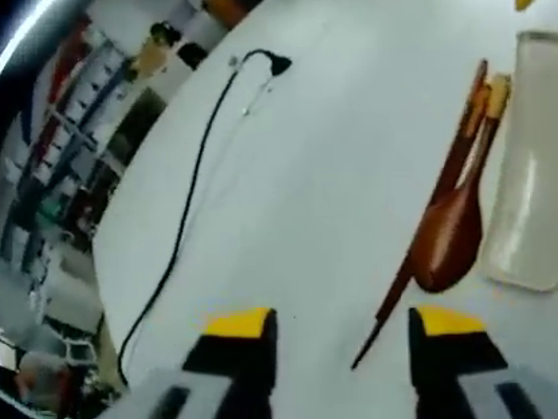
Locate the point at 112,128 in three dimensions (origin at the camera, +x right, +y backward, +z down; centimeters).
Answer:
(-171.0, -235.5, -73.1)

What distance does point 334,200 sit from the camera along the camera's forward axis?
221 mm

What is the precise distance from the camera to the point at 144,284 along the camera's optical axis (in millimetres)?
381

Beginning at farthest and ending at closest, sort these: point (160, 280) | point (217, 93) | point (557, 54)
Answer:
point (217, 93) → point (160, 280) → point (557, 54)

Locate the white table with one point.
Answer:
[309,163]

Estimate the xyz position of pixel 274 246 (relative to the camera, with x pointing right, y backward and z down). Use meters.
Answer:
(-0.005, -0.242, 0.032)

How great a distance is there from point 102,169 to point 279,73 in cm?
436.2

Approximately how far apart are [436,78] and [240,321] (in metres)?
0.249

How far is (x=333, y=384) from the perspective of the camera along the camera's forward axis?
0.155m

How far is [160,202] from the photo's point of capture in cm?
46.6

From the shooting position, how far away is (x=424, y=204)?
169 millimetres

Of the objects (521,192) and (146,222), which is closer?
(521,192)

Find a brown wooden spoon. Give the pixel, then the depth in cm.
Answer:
(451, 233), 13.8 cm

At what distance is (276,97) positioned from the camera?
1.211 feet

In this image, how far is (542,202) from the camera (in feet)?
0.368

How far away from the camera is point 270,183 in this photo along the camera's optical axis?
0.286 meters

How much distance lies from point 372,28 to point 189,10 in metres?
3.852

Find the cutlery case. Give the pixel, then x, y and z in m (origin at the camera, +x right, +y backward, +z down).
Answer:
(538,183), at (0.157, -0.117, -0.013)

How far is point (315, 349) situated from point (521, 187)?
173 mm

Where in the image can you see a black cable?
(191, 196)

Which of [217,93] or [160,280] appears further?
[217,93]
